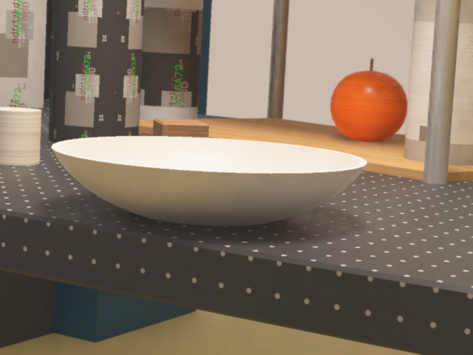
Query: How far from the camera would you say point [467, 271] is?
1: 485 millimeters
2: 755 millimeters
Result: 1
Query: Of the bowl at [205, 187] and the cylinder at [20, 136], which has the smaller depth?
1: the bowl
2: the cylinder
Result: 1
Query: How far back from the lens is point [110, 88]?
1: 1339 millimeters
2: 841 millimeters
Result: 2
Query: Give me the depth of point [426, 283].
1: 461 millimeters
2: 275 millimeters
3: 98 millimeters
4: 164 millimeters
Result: 1
